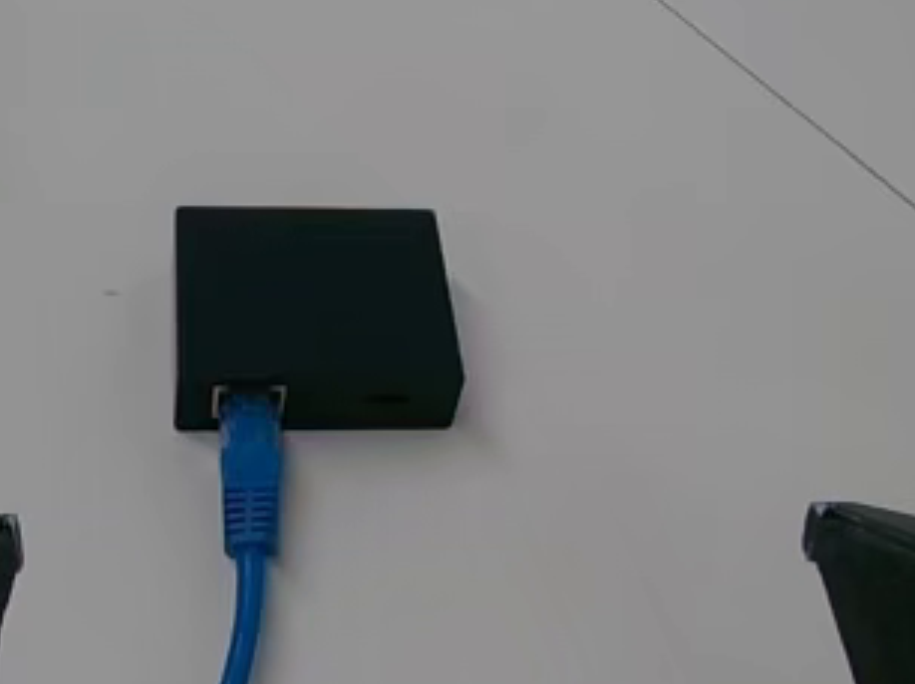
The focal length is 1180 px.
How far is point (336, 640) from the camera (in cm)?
19.7
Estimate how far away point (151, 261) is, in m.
0.245
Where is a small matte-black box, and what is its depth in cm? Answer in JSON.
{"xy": [324, 306], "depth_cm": 22.1}
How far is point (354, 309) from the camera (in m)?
0.221
